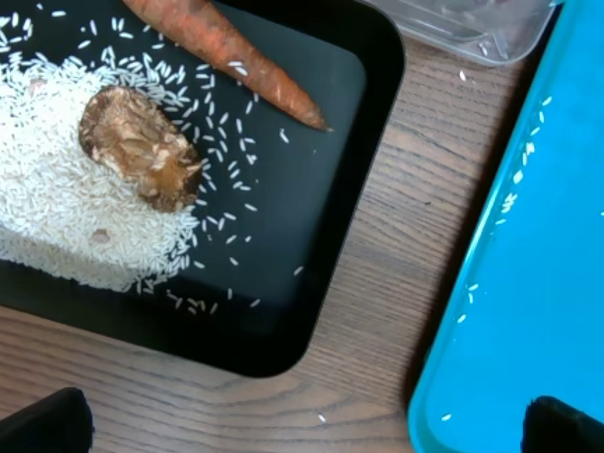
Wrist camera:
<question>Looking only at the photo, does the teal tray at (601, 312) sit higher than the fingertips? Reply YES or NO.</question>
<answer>YES</answer>
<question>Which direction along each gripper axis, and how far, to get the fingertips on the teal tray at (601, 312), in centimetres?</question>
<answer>right by 18.3 cm / down by 8.5 cm / forward by 16.6 cm</answer>
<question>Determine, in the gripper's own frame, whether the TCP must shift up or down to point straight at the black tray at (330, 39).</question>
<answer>up</answer>
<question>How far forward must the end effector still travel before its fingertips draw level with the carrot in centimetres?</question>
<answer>17.1 cm</answer>
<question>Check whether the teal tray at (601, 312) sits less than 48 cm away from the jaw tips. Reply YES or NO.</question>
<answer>YES</answer>
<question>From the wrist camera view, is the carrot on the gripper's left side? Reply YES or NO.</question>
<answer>YES</answer>
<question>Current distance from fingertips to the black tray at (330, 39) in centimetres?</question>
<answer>20.5 cm</answer>
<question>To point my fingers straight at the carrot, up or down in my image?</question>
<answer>up</answer>
